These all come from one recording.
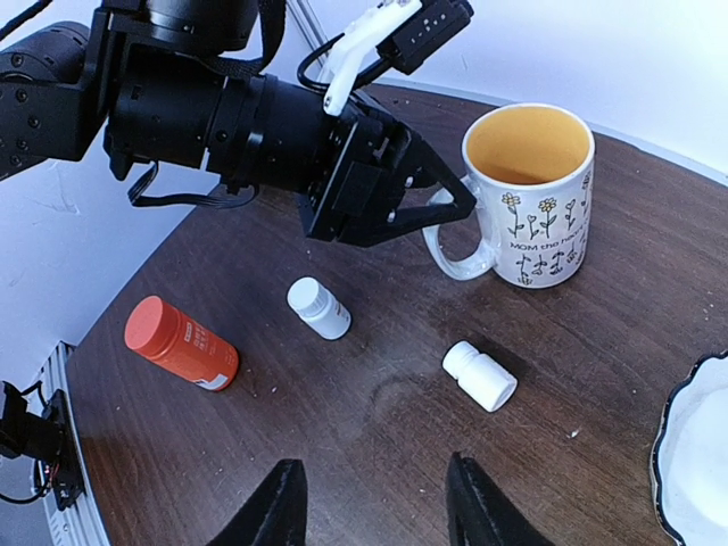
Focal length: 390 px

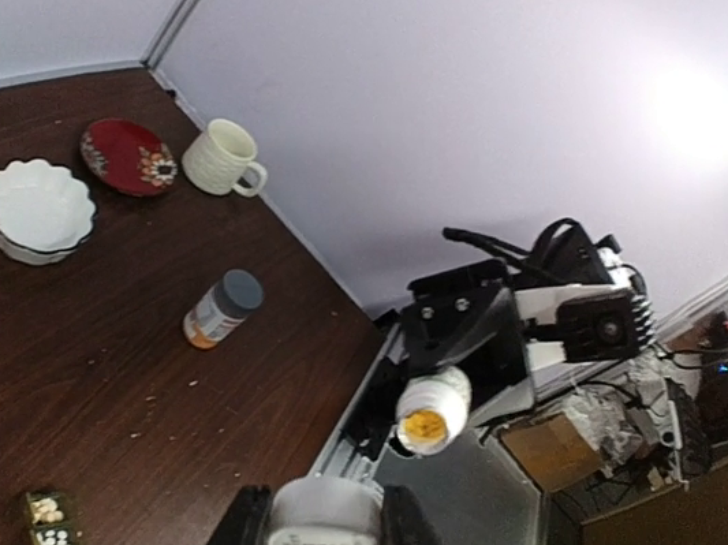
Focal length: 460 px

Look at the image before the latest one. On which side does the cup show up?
Right
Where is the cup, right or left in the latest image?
Left
